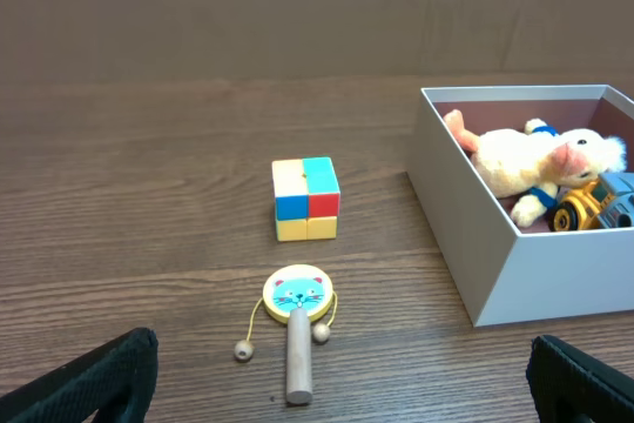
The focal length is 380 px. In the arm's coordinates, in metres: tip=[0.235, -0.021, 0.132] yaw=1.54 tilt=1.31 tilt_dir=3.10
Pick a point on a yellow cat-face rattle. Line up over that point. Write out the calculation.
Yellow cat-face rattle: pixel (298, 299)
Going straight down, the gripper lands: below the picture
Gap right in the picture ≈ -0.024 m
Gap up in the picture ≈ 0.111 m
Picture right, in the arm's axes = (cos(yaw), sin(yaw)) = (cos(1.54), sin(1.54)) = (0.031, 1.000)
Picture up, in the arm's axes = (-sin(yaw), cos(yaw)) = (-1.000, 0.031)
Move = gap right · picture right + gap up · picture up = -0.024 · (0.031, 1.000) + 0.111 · (-1.000, 0.031) = (-0.112, -0.021) m
New position = tip + move = (0.235, -0.021) + (-0.112, -0.021) = (0.123, -0.042) m
Length of the move = √((-0.112)² + (-0.021)²) = 0.114 m
Lined up before the move (within 0.02 m)? 0.114 ≥ 0.02, so no
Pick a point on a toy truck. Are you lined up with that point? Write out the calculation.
Toy truck: pixel (621, 200)
Going straight down, the gripper lands: below the picture
Gap right in the picture ≈ 0.207 m
Gap up in the picture ≈ 0.165 m
Picture right, in the arm's axes = (cos(yaw), sin(yaw)) = (cos(1.54), sin(1.54)) = (0.031, 1.000)
Picture up, in the arm's axes = (-sin(yaw), cos(yaw)) = (-1.000, 0.031)
Move = gap right · picture right + gap up · picture up = 0.207 · (0.031, 1.000) + 0.165 · (-1.000, 0.031) = (-0.159, 0.212) m
New position = tip + move = (0.235, -0.021) + (-0.159, 0.212) = (0.076, 0.191) m
Length of the move = √((-0.159)² + 0.212²) = 0.265 m
Lined up (within 0.02 m)? 0.265 ≥ 0.02, so no
